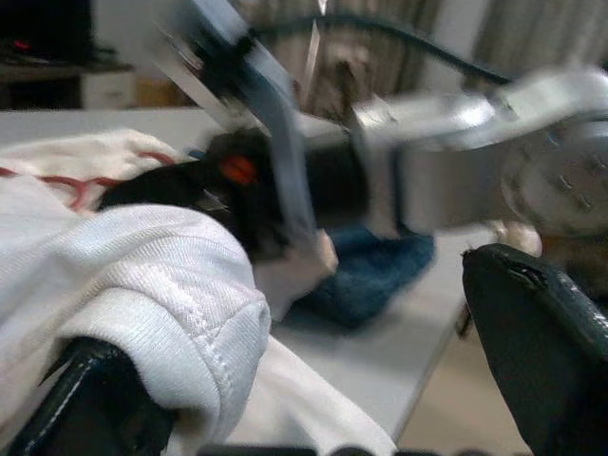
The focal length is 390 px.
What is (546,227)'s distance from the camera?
171 millimetres

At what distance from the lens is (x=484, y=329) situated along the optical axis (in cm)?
8.7

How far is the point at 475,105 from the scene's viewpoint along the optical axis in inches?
6.63

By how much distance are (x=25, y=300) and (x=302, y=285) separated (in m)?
0.158

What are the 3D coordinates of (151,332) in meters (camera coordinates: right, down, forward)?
(-0.025, 0.017, 0.061)

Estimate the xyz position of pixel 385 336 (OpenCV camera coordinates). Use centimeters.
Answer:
(5.5, 7.8, 27.5)

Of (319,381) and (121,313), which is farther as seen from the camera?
(319,381)

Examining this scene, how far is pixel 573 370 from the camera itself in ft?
0.199

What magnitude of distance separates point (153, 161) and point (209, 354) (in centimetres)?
34.7

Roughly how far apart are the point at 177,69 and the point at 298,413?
0.583ft

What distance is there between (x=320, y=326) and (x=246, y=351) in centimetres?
19.8

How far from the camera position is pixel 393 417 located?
0.215 m

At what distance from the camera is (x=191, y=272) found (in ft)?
0.251

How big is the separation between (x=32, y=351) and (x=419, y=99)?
0.567 ft

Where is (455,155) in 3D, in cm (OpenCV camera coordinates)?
(6.2, -3.1, 16.0)

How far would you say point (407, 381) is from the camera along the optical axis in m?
0.242

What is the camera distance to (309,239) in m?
0.185

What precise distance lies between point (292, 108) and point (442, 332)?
0.218 meters

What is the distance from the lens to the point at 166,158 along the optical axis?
14.86 inches

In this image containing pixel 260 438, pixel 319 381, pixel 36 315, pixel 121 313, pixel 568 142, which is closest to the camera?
pixel 121 313

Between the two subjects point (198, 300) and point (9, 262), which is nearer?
point (198, 300)

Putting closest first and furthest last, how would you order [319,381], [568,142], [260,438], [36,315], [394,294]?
[36,315]
[568,142]
[260,438]
[319,381]
[394,294]

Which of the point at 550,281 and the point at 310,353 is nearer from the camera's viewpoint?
the point at 550,281
